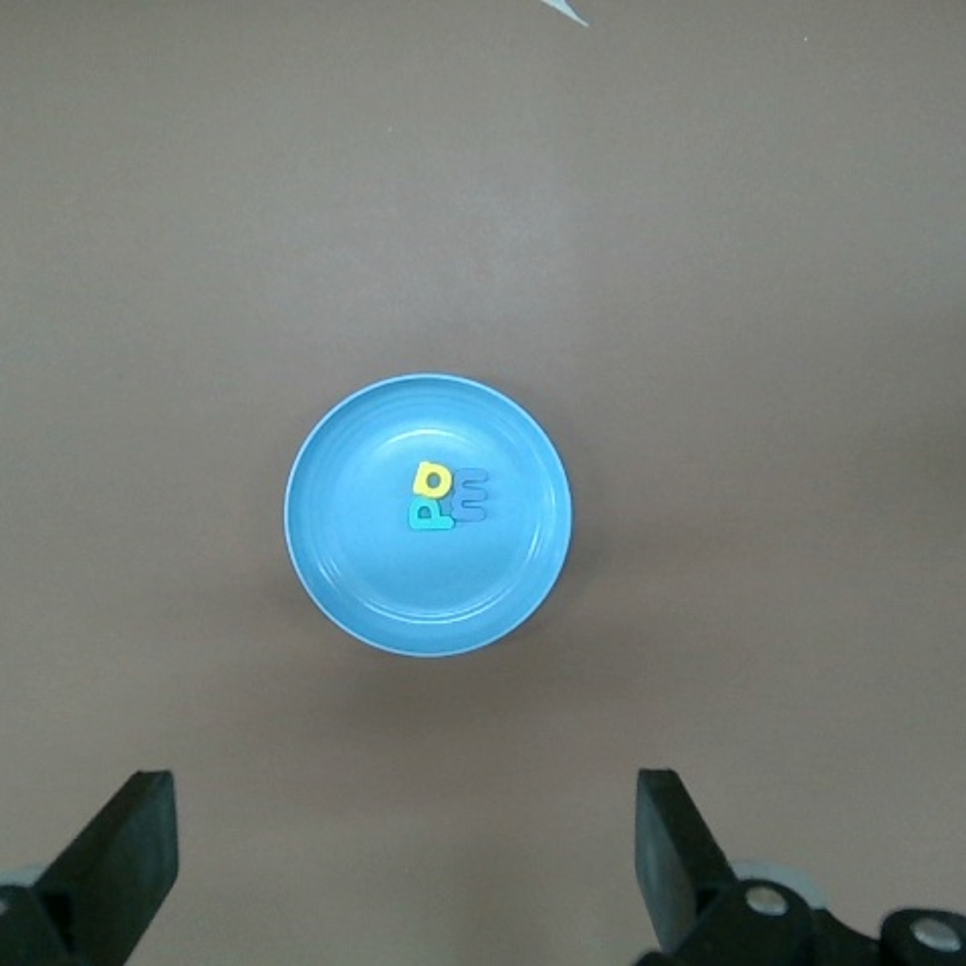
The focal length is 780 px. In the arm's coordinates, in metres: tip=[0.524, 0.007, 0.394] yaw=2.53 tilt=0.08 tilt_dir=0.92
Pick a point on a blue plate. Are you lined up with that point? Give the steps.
Blue plate: at (426, 493)
Spot straight below the gripper: (445, 487)
Gap right in the image ~ -0.014 m
Gap up in the image ~ -0.003 m
Image right, in the arm's axes = (cos(yaw), sin(yaw)) = (cos(2.53), sin(2.53)) = (-0.819, 0.574)
Image up, in the arm's axes = (-sin(yaw), cos(yaw)) = (-0.574, -0.819)
Move = gap right * image right + gap up * image up = -0.014 * (-0.819, 0.574) + (-0.003) * (-0.574, -0.819) = (0.013, -0.006) m
Target = tip + move = (0.524, 0.007) + (0.013, -0.006) = (0.537, 0.001) m
Length of the move = sqrt(0.013**2 + (-0.006)**2) = 0.014 m
Lined up (within 0.02 m)? 0.014 < 0.02, so yes
